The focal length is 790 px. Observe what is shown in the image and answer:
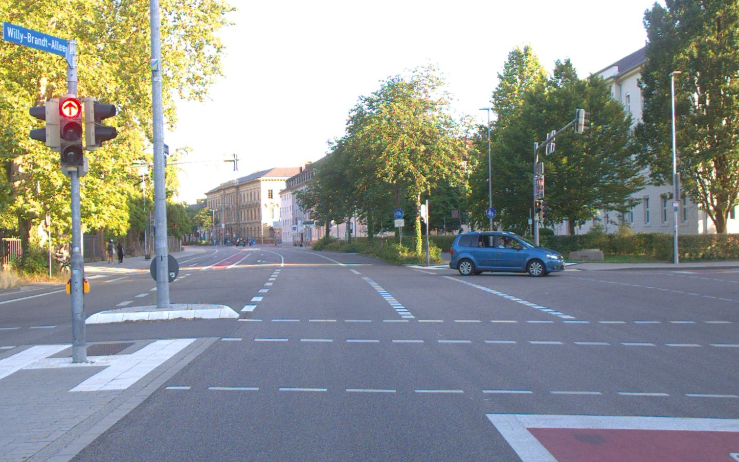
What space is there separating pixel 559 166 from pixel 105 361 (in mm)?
37505

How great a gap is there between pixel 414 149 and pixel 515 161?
249 inches

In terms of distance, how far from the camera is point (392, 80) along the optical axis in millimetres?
51826

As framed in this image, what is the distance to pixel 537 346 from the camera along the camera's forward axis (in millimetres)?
11404

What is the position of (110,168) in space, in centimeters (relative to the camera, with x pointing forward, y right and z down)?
(3694, -1223, -281)

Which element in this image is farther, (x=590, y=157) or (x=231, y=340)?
(x=590, y=157)

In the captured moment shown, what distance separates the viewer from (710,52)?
130 ft

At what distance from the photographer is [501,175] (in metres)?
50.2

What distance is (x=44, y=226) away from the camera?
121 feet

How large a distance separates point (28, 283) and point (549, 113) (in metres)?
30.5

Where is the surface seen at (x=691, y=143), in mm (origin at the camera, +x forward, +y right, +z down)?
(40988, 16460, -4259)

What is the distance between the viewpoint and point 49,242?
1446 inches

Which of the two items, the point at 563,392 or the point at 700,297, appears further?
the point at 700,297

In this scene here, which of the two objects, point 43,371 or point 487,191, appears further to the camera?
point 487,191

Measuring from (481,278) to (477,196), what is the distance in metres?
25.9

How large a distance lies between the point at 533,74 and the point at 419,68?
1393 centimetres

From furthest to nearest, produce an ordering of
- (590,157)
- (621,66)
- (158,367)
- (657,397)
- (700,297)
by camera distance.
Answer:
(621,66), (590,157), (700,297), (158,367), (657,397)

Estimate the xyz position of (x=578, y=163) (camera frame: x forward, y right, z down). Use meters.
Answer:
(45.42, 11.90, -3.66)

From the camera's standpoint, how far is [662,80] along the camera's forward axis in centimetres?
4237

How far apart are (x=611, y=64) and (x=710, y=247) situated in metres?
30.4

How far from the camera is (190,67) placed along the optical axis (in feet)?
131

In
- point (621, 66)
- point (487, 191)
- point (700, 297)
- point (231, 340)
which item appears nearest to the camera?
point (231, 340)

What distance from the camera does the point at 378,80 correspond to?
49917 mm
